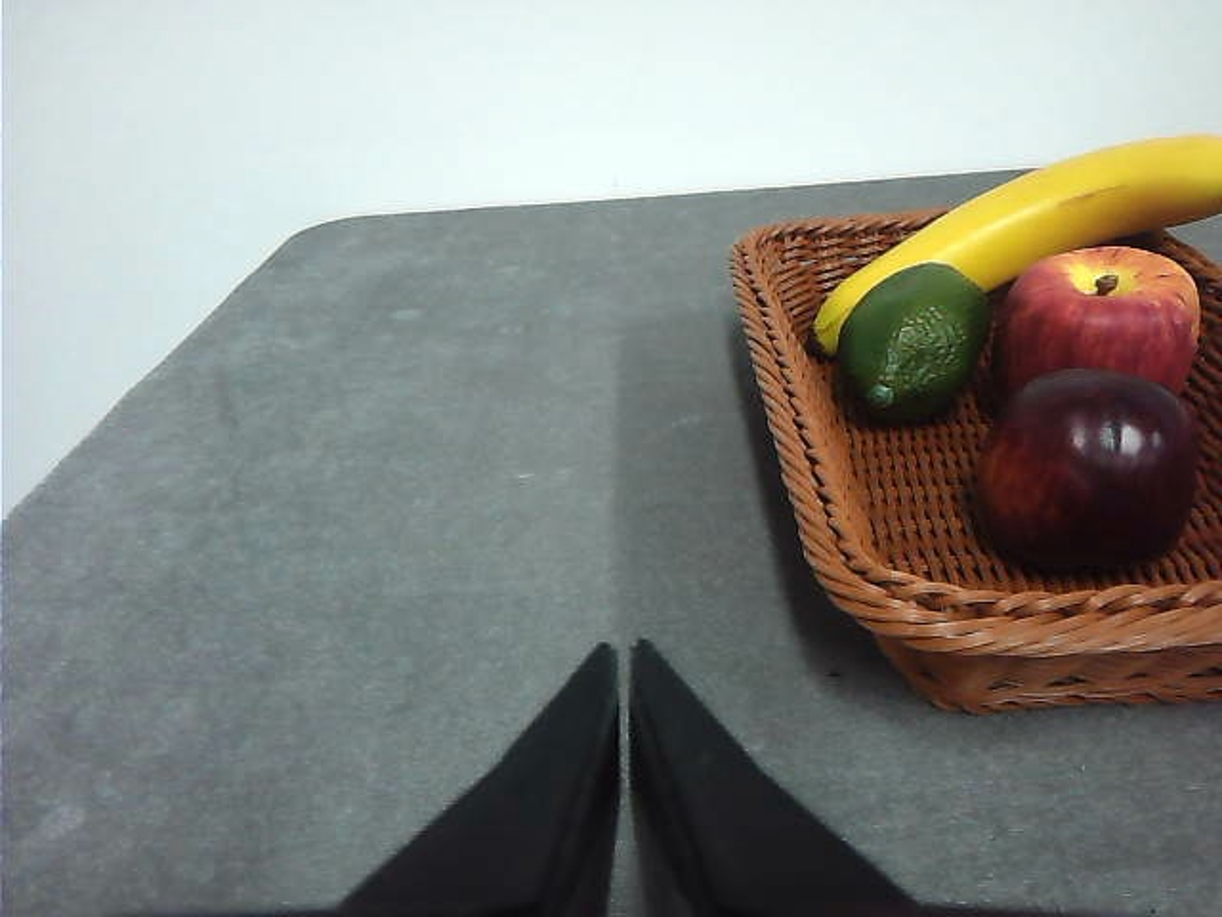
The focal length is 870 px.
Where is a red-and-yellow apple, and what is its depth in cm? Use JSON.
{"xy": [1110, 306], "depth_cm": 30.6}
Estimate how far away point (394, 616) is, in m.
0.305
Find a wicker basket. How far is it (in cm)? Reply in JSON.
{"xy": [982, 631], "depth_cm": 20.4}
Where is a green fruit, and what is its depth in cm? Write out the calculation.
Location: (913, 335)
Endpoints: (865, 406), (962, 276)
Size in the image = √((962 − 865)² + (406 − 276)²) = 162 px
Real size ≈ 6.9 cm
Depth = focal length × real size / size in the image = 870 × 6.9 / 162 = 37.1 cm
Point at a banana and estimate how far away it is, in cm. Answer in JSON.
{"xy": [1138, 186], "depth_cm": 36.5}
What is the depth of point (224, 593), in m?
0.321
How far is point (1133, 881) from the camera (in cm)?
21.0
